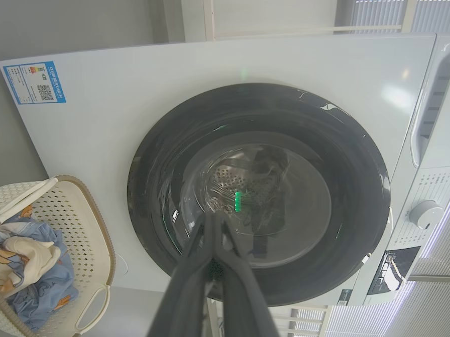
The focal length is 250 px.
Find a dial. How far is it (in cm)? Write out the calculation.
Position in the image: (423, 214)
Opposite edges: (416, 225), (436, 202)
Span in the image = √((436 - 416)² + (225 - 202)²) = 30 px
Real span ≈ 5.1 cm
Distance = focal length · real span / span in the image = 250 · 5.1 / 30 = 42.5 cm
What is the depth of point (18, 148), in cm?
48.4
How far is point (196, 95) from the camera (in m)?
0.392
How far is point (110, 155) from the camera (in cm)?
47.3
